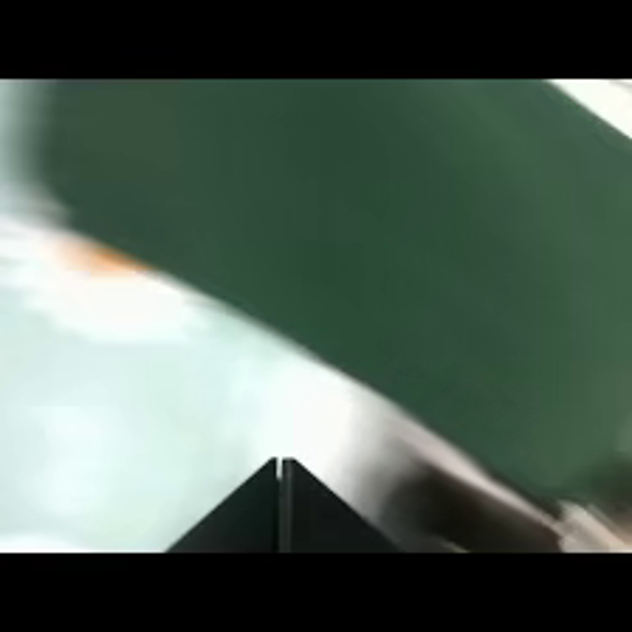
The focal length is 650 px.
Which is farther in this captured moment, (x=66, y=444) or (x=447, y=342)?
(x=66, y=444)

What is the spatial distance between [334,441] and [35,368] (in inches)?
8.88

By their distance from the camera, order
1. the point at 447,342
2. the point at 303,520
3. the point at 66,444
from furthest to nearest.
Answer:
the point at 66,444 > the point at 447,342 > the point at 303,520

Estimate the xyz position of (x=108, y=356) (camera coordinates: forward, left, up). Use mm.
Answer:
(468, 120, -4)

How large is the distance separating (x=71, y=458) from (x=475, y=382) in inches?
12.27

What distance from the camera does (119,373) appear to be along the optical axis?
1.552 ft

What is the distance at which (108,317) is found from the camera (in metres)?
0.454

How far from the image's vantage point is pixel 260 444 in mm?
482

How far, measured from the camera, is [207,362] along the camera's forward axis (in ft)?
1.516

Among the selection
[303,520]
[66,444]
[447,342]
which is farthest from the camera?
[66,444]

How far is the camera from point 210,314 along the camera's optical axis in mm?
455

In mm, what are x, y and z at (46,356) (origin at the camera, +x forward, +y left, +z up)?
(470, 165, -4)

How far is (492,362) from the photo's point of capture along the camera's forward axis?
36.9 cm

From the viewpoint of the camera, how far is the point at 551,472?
1.290ft

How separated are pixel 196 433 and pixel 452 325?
214mm

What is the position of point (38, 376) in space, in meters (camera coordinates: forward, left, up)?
(0.478, 0.175, -0.019)

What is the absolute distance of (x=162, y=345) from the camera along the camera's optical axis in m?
0.460

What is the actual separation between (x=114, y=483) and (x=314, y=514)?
0.390m

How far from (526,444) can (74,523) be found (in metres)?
0.355

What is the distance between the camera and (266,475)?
17.9 cm

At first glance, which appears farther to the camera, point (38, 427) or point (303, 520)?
point (38, 427)

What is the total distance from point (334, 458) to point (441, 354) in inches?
5.51

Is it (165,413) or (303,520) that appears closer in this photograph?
(303,520)
